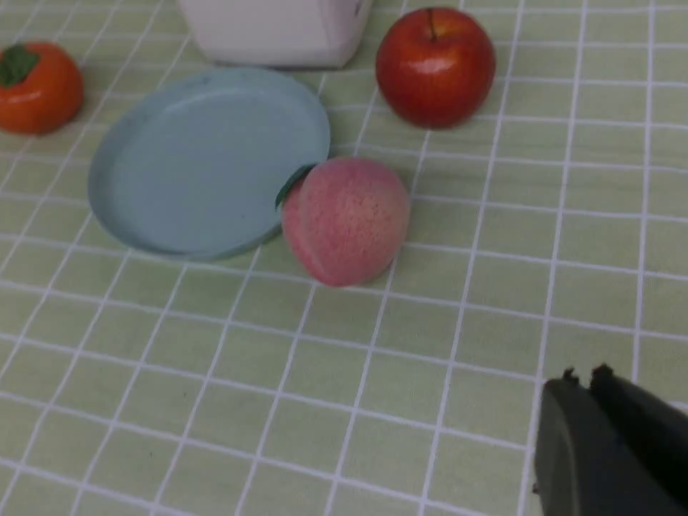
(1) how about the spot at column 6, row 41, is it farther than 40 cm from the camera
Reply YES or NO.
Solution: YES
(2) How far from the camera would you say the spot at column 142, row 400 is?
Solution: 40 cm
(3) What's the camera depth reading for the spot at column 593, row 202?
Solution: 42 cm
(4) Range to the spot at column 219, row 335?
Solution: 42 cm
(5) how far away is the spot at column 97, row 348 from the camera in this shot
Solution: 43 cm
